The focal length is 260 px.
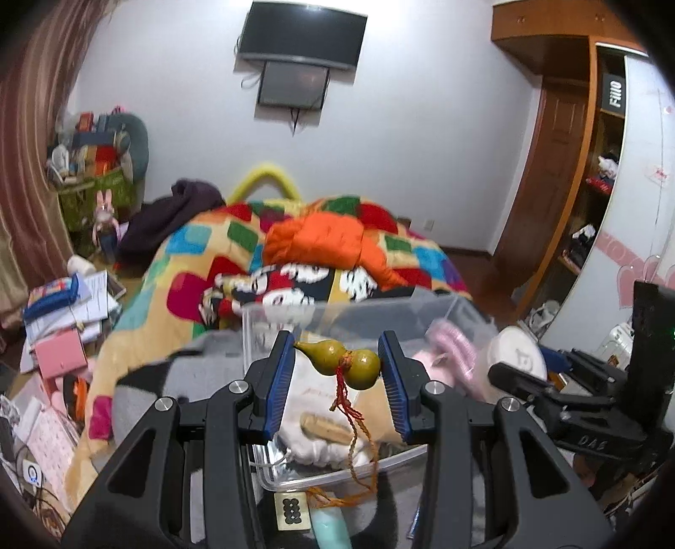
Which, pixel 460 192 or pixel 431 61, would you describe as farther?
pixel 460 192

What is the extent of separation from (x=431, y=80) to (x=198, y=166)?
67.64 inches

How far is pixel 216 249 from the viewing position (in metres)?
0.678

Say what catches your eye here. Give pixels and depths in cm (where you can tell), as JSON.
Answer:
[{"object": "case", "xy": [519, 355], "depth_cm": 15.4}, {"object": "white cloth", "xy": [312, 397], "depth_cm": 19.6}, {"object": "wardrobe", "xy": [591, 190]}, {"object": "clear plastic bin", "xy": [359, 304]}, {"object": "orange jacket", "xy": [321, 241], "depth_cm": 45.7}, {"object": "small yellow-green gourd charm", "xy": [343, 363], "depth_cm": 10.4}]

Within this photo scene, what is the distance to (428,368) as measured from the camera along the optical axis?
239 mm

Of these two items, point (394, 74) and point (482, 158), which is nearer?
point (394, 74)

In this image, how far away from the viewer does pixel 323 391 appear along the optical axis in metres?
0.207

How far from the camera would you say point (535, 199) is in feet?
5.617

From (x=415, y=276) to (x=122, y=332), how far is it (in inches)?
28.76

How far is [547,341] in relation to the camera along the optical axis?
43.44 inches

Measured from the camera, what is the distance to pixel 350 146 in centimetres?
159.0

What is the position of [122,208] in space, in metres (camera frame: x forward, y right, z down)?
(0.930, -1.072, -0.321)

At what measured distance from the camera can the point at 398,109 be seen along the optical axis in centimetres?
148.4

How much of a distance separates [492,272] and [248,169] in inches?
88.87

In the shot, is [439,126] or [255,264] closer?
[255,264]

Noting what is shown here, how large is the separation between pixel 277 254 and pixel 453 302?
1.112ft

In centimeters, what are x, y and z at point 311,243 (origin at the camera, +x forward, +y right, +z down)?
(45.3, -4.6, -5.2)

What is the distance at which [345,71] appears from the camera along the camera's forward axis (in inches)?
50.41
